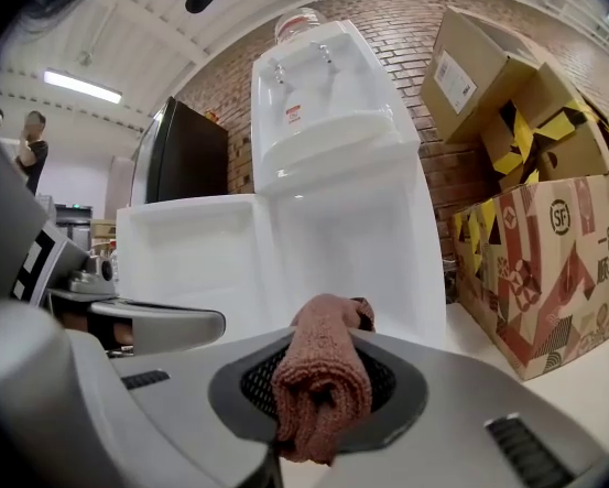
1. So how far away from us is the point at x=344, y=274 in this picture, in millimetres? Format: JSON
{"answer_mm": 440}
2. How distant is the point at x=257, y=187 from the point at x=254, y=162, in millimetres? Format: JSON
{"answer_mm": 55}
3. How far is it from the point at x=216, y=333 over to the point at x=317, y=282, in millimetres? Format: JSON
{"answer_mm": 286}
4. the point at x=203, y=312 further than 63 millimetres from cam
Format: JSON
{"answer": true}
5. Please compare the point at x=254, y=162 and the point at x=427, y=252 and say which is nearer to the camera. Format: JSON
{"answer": "point at x=427, y=252"}
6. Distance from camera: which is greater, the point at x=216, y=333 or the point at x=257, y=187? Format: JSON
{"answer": "point at x=257, y=187"}
